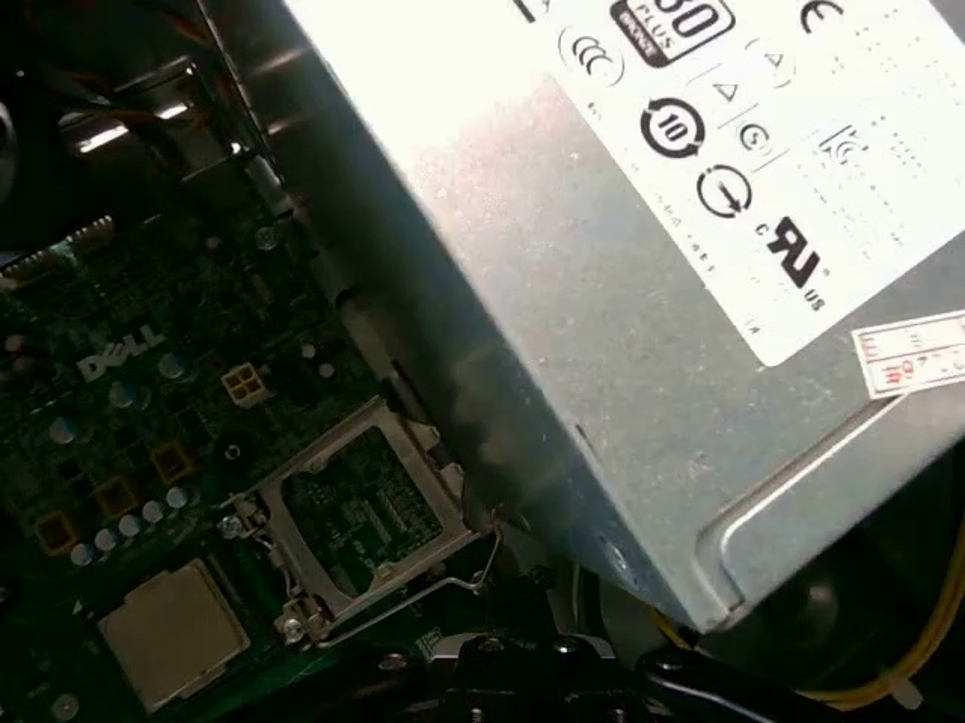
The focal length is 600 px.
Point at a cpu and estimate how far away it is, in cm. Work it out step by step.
Location: (174, 631)
Edges: (121, 666), (227, 603)
Size in pixels = sqrt((227 - 121)^2 + (666 - 603)^2) = 123 px
Real size ≈ 3.3 cm
Distance = focal length * real size / size in pixels = 600 * 3.3 / 123 = 16.1 cm
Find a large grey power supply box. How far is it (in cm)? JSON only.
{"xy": [634, 256], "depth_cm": 5.7}
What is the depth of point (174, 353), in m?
0.185
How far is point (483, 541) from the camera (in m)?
0.190
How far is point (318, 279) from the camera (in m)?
0.202
